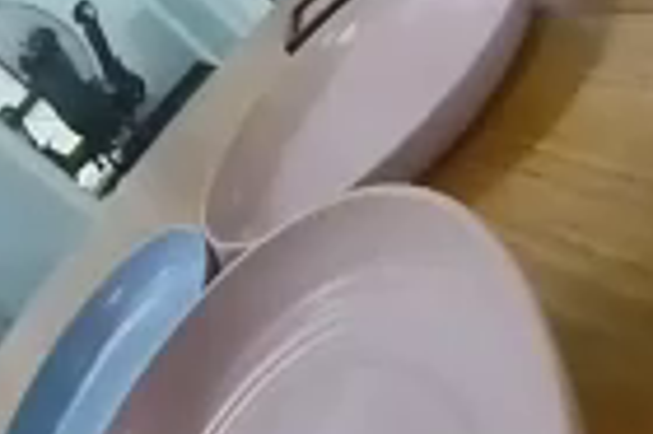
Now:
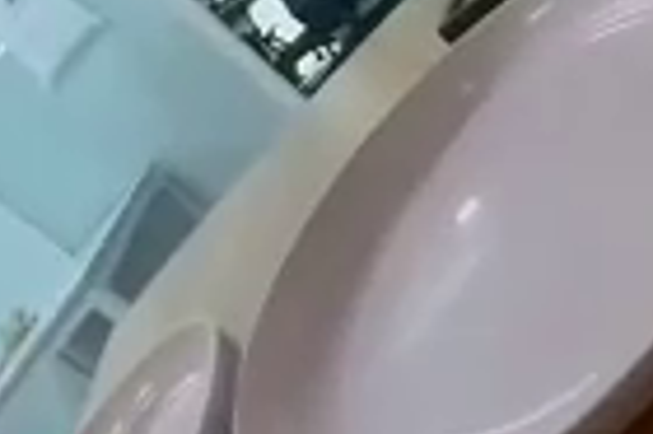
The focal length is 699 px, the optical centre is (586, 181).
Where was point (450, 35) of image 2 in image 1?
[292, 48]
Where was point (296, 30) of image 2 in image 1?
[72, 141]
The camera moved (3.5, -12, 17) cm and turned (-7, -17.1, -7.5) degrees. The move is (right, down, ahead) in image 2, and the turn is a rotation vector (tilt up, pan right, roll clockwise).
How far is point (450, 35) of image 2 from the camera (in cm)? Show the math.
In image 1: (292, 48)
Lens distortion: too large to triangulate
Estimated depth: about 47.3 cm
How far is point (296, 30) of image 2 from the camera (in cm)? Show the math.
In image 1: (72, 141)
Lens distortion: too large to triangulate
Estimated depth: about 434.5 cm
